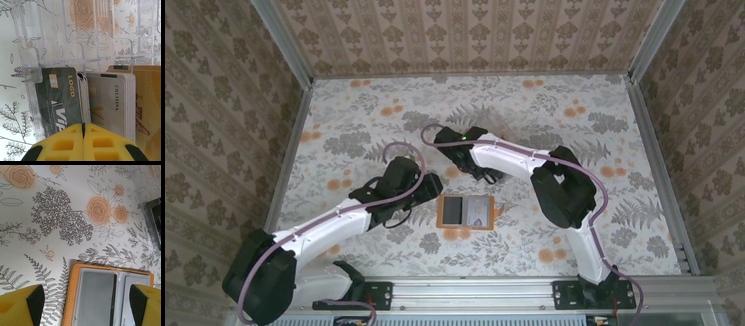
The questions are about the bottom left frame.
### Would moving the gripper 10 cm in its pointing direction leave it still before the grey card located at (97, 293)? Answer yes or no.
No.

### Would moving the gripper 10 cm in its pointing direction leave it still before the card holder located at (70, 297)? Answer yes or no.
No.

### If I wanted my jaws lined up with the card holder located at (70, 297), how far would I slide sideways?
Left by 0.7 in.

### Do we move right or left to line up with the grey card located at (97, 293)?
Right.

